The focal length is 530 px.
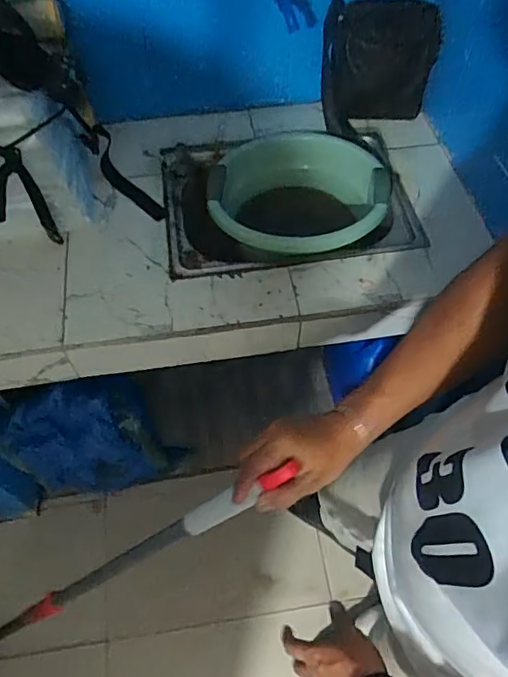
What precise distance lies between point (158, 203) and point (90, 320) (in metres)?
0.33

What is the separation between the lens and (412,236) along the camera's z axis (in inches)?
39.35

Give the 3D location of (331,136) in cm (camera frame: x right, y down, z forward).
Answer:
(16.6, -43.1, 113.1)

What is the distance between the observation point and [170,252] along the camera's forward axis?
0.99 metres

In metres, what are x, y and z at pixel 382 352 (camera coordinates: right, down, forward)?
(0.313, 0.035, 1.291)

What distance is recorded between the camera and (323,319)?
91.8 cm

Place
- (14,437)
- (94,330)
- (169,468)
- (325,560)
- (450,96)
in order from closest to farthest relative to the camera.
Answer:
(94,330) < (450,96) < (14,437) < (325,560) < (169,468)

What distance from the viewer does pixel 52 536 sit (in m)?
1.52

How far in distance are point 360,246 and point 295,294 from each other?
6.55 inches

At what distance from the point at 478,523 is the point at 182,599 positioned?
121.2 cm

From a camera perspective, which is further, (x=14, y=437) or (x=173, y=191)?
(x=14, y=437)

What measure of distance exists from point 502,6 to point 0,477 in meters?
1.50

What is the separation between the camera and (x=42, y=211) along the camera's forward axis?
94.7cm

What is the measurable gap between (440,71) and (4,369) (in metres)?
1.03

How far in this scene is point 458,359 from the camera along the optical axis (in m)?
0.53

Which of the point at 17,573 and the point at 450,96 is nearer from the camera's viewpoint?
the point at 450,96

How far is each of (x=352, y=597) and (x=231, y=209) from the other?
3.416ft

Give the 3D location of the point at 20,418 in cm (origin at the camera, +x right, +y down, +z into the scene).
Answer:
(-55.5, 18.9, 126.0)

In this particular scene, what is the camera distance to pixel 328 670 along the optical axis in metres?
0.61

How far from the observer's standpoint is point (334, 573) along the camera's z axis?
140.4 cm

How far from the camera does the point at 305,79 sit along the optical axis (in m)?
1.44

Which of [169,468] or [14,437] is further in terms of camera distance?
[169,468]

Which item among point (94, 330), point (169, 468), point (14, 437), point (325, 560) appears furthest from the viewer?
point (169, 468)
